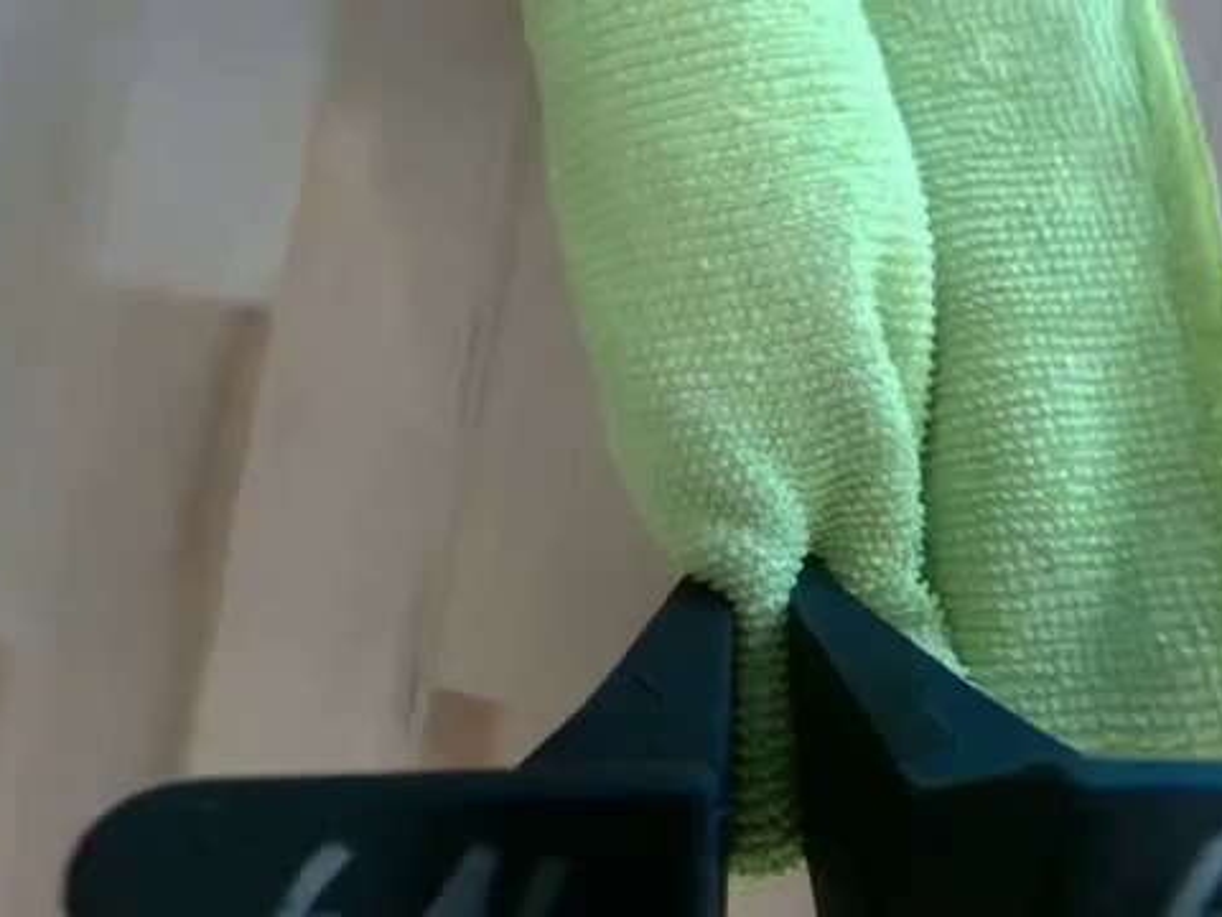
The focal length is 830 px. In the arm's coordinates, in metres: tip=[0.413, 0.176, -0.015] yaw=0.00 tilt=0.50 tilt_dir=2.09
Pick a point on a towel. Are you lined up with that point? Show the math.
Towel: pixel (922, 332)
Where the gripper would land: (753, 602)
Offset right in the image ~ 0.022 m
Offset up in the image ~ 0.034 m
Image right, in the arm's axes = (cos(yaw), sin(yaw)) = (cos(0.00), sin(0.00)) = (1.000, 0.000)
Image up, in the arm's axes = (-sin(yaw), cos(yaw)) = (0.000, 1.000)
Move = offset right * image right + offset up * image up = 0.022 * (1.000, 0.000) + 0.034 * (0.000, 1.000) = (0.022, 0.034) m
Target = tip + move = (0.413, 0.176) + (0.022, 0.034) = (0.435, 0.210) m
Length of the move = sqrt(0.022**2 + 0.034**2) = 0.040 m
Lined up (within 0.02 m)? 0.040 >= 0.02, so no
